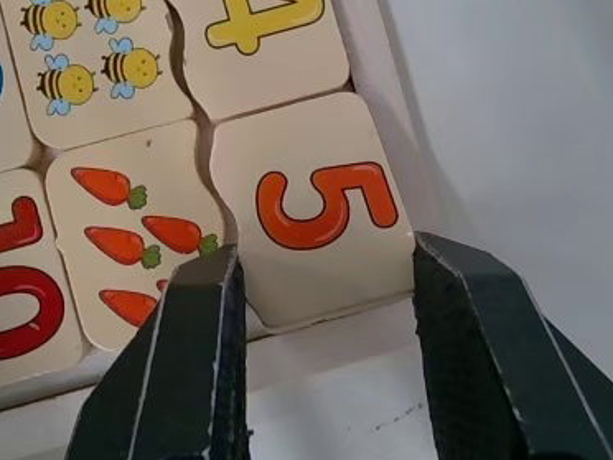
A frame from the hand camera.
- I need to know which is nearer the camera, pixel (259, 12) or pixel (145, 424). Return JSON.
- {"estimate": "pixel (145, 424)"}
- Tell me how far into the scene pixel (74, 246) sits, measured from the camera. Answer in cm. Return JSON.
- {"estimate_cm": 10.9}
- Give the 3D distance separating pixel (259, 12) and pixel (74, 246). Answer in cm. Return JSON.
- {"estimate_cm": 5.1}
- Is the gap between the camera and pixel (38, 394) smaller than 20 centimeters? Return JSON.
- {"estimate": true}
- camera to pixel (325, 355) distance pls
Answer in cm. Return JSON.
- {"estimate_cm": 11.5}
- Estimate the camera's range to pixel (574, 228). Answer in cm. Return JSON.
- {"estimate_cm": 12.0}
- the camera and pixel (261, 291) more than 7 centimeters apart? Return JSON.
- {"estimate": true}
- How far apart are pixel (574, 228) and pixel (325, 355) in real space, point to point? Answer in cm. Return JSON.
- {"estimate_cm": 5.1}
